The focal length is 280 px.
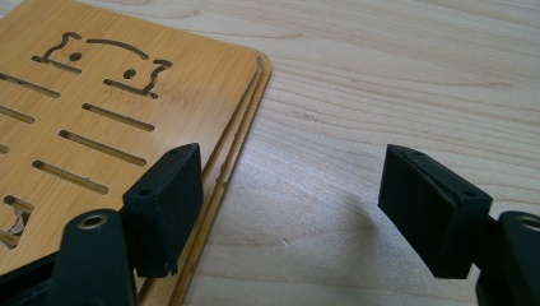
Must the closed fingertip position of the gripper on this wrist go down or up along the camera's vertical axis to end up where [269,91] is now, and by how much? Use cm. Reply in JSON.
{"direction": "up", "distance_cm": 3.8}

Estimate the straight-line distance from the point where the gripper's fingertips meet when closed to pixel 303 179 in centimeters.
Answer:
1.0

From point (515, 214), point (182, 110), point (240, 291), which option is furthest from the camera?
point (182, 110)

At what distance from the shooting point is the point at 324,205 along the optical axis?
0.375 ft

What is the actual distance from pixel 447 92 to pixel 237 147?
0.111 m

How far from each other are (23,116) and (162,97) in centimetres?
6.2

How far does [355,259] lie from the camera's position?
105 mm

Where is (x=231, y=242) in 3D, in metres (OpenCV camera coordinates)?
(-0.015, 0.035, 0.107)

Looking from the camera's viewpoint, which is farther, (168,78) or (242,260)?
(168,78)

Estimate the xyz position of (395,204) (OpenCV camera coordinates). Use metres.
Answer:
(0.040, 0.016, 0.087)

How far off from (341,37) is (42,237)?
0.557 feet

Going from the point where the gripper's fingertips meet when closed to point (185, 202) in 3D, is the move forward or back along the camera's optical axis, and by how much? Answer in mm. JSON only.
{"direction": "back", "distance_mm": 32}

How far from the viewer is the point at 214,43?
0.149 meters

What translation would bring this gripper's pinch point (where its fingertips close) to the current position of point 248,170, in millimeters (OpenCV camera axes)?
(-18, 1, 9)

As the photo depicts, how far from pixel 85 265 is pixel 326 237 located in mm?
82

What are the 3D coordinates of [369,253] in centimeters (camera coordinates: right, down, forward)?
(3.9, 3.8, 10.6)

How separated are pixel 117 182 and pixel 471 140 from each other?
0.158 meters

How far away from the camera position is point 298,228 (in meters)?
0.110

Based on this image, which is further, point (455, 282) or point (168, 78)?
point (168, 78)

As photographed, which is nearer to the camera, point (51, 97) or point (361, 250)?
point (361, 250)

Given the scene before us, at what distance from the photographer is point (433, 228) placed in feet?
0.233

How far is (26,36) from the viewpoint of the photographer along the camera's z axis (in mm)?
149

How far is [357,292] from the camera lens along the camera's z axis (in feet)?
0.326

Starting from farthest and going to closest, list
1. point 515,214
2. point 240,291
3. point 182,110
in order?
1. point 182,110
2. point 240,291
3. point 515,214

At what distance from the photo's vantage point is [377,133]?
0.130 m

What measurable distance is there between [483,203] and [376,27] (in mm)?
134

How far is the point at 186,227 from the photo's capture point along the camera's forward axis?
0.265 ft
